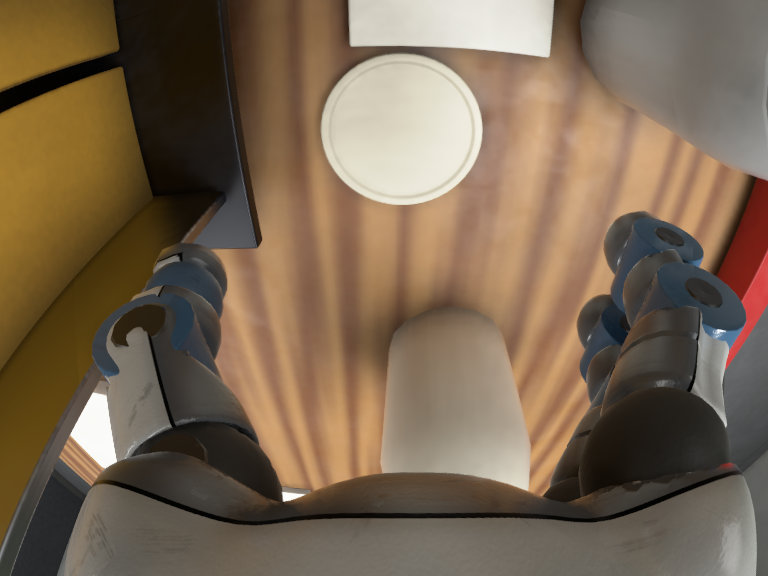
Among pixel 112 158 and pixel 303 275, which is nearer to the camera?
pixel 112 158

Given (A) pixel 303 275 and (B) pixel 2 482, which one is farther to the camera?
(A) pixel 303 275

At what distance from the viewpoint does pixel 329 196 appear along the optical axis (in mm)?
277

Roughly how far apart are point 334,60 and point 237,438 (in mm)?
229

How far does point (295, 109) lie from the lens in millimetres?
237

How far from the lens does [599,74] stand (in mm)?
198

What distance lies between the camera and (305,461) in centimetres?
53.2

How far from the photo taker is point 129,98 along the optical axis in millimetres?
187

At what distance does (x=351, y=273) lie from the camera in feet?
1.046

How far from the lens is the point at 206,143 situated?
20.8 cm

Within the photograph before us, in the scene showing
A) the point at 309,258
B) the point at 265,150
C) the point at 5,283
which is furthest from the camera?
the point at 309,258

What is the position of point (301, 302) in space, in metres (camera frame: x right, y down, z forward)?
(-0.072, 0.013, 0.340)

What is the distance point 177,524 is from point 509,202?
279 millimetres

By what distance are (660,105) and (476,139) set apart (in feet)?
0.392

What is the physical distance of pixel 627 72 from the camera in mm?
157

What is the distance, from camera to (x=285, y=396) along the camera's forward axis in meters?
0.430

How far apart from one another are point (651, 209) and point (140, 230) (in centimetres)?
36.3

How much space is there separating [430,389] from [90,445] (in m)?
0.689

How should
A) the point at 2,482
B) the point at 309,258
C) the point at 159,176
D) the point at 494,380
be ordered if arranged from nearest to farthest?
the point at 2,482
the point at 159,176
the point at 494,380
the point at 309,258

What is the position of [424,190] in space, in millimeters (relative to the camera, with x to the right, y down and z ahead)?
(28, -67, 263)

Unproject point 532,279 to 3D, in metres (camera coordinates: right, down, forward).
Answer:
(0.124, -0.007, 0.314)

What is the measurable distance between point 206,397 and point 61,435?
3.36 inches
